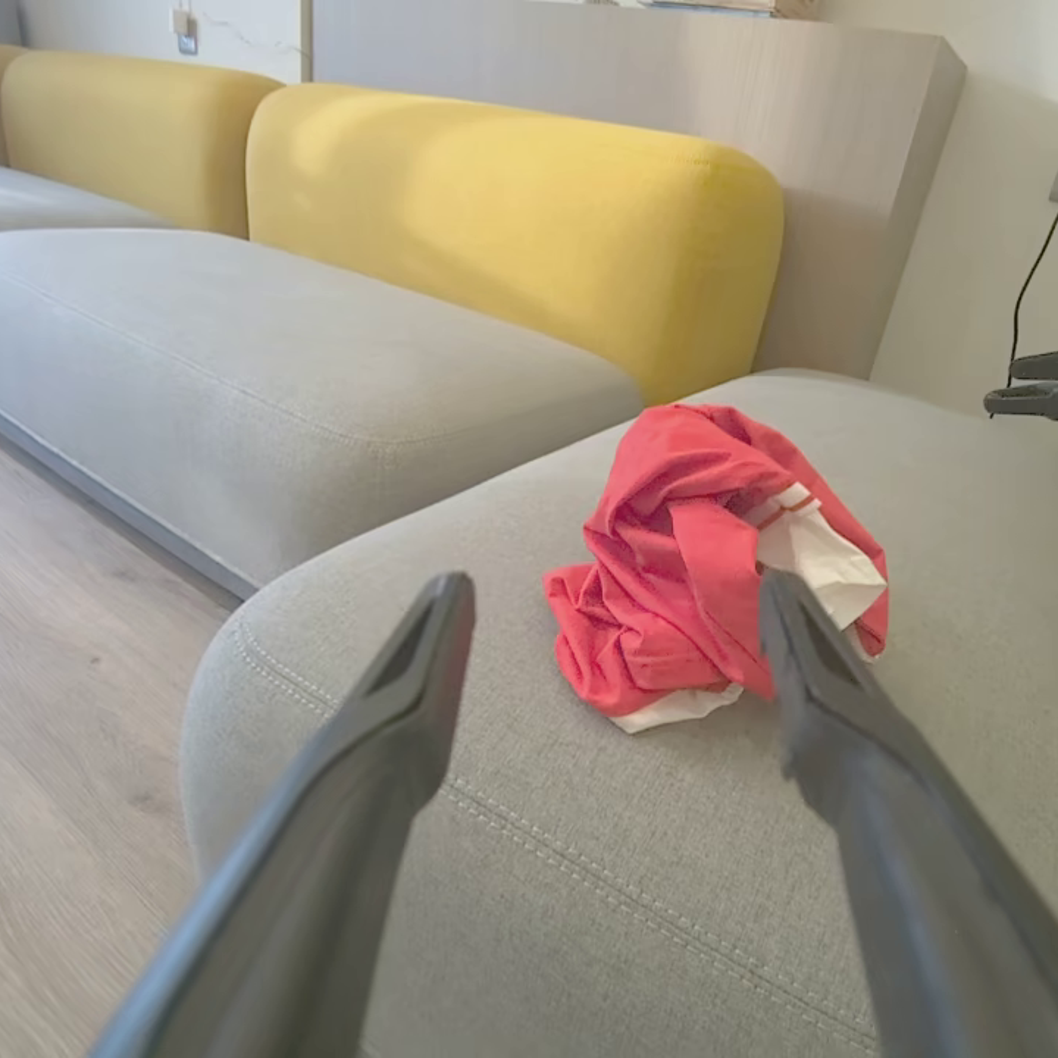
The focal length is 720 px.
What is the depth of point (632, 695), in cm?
37.2
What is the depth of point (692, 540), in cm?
35.4
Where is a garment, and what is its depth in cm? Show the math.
Position in the image: (720, 509)
Edge pixels: (664, 408), (743, 689)
Apparent size = √((743 - 664)² + (689 - 408)²) = 292 px
Real size ≈ 15.6 cm
Distance from the camera = focal length × real size / apparent size = 720 × 15.6 / 292 = 38.5 cm
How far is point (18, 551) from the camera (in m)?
0.98
